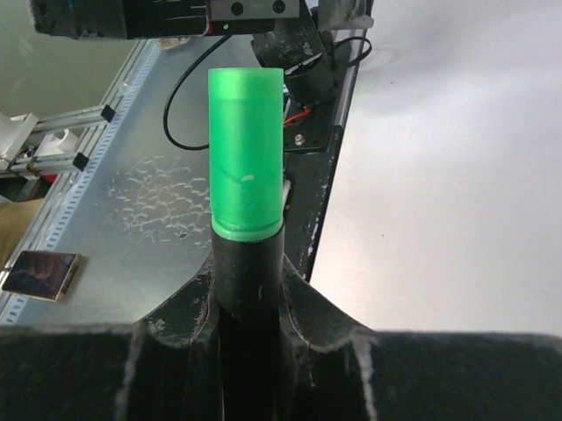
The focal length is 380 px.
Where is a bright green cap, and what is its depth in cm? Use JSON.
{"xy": [246, 89], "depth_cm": 6.9}
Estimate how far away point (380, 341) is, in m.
0.034
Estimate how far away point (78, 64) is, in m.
1.675
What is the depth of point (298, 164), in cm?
48.6
